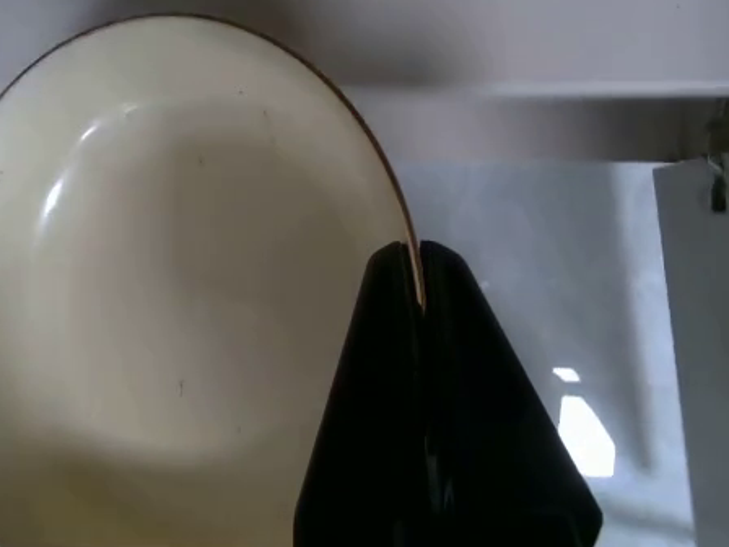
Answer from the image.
Q1. Is the small bowl at pixel (166, 290) nearer to the camera than the spot at (702, 218), or the other way round?
A1. small bowl at pixel (166, 290)

Q2. depth of the spot at (728, 140)
(Unit: cm)
A2. 35.1

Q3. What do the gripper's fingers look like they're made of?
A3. They look like they're made of smooth plastic or rubber.

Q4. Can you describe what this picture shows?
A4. A black two-fingered gripper is holding the rim of a cream-coloured dish with a brown edge, above a pale grey surface with bright patches of reflected light.

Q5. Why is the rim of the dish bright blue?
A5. The rim of the dish is brown, not bright blue.

Q6. Now find how far the spot at (135, 477) is from the small bowl at pixel (166, 290). (Unit: cm)
A6. 5.8

Q7. How far is the spot at (575, 425) from me, looking through this camera (cm)?
A7. 64.3

